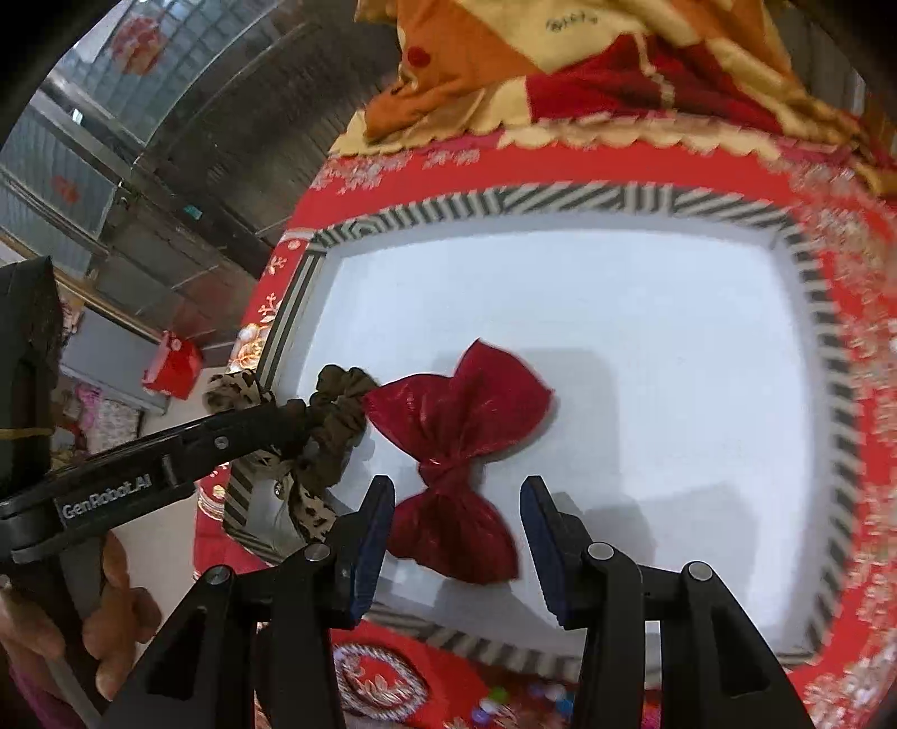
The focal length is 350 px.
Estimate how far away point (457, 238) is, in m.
0.21
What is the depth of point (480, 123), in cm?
25.3
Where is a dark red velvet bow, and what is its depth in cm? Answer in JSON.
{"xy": [443, 421], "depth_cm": 15.2}
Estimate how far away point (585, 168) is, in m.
0.20
